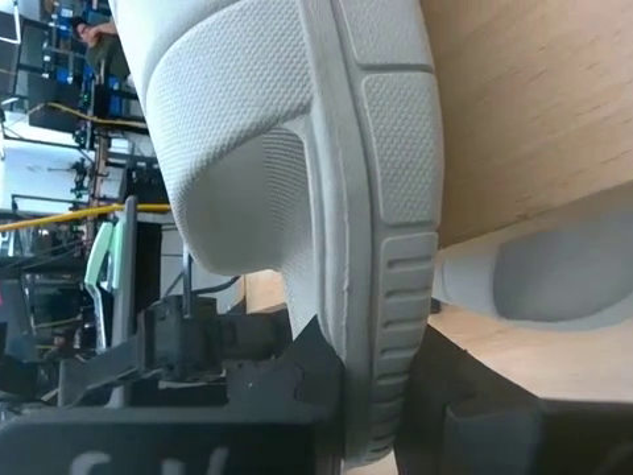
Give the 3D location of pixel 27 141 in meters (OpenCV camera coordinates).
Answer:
(-2.770, -0.916, 4.098)

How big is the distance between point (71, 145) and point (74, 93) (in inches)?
20.84

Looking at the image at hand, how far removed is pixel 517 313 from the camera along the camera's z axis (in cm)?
18.4

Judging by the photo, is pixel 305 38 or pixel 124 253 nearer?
pixel 305 38

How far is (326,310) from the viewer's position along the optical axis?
77mm

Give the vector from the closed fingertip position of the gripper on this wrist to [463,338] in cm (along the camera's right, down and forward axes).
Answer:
(8.9, 5.0, 18.1)

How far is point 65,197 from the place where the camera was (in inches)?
170.63

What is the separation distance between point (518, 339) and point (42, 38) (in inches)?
186.24

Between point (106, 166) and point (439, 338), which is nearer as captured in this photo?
point (439, 338)

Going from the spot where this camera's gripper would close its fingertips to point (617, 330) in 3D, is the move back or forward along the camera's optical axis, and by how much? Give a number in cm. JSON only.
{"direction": "forward", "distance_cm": 9.8}

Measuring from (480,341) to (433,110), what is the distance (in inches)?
9.42

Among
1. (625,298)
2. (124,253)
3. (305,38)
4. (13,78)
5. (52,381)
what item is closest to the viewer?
(305,38)

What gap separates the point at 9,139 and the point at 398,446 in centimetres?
497.6

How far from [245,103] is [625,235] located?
0.145 metres

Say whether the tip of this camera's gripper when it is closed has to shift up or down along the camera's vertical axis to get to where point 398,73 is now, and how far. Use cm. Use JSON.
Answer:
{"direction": "up", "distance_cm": 4.7}

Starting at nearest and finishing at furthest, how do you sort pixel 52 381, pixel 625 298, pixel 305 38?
1. pixel 305 38
2. pixel 625 298
3. pixel 52 381

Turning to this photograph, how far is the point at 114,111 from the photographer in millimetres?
4149

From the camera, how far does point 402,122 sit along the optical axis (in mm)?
71

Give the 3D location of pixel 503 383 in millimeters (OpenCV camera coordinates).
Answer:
(29, 22, 65)

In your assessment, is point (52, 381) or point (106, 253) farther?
point (106, 253)

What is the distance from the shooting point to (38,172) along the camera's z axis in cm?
419.5

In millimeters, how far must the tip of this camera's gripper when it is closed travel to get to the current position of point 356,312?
36

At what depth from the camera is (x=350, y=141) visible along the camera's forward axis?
0.231 feet

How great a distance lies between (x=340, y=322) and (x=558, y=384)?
0.696 feet

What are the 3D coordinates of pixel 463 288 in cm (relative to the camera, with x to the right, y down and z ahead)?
(6.7, 2.3, 19.4)

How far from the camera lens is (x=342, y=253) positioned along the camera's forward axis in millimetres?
73

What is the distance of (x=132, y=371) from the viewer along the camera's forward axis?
0.456 metres
